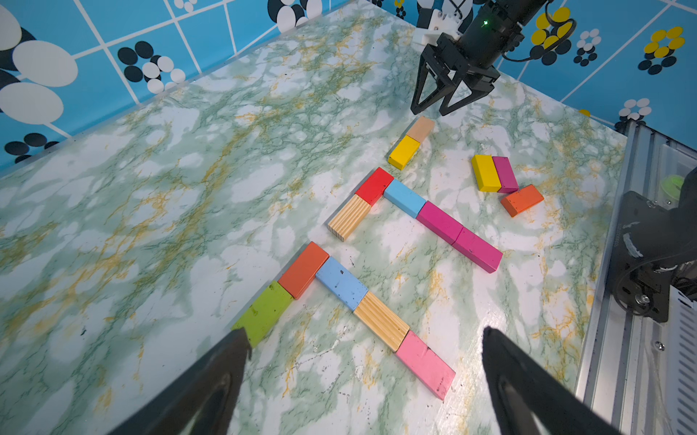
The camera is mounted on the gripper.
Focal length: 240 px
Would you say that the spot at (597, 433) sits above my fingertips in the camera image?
No.
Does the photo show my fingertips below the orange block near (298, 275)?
Yes.
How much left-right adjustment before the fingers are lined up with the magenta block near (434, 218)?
Approximately 11 cm right.
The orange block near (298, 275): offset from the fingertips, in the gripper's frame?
The TCP reaches the orange block near (298, 275) after a tool-frame translation of 7 cm left, 11 cm down and 16 cm forward.
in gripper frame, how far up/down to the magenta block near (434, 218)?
It's 9 cm down in the gripper's frame.
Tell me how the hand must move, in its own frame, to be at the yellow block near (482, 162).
Move 20 cm right, 4 cm down and 33 cm forward.
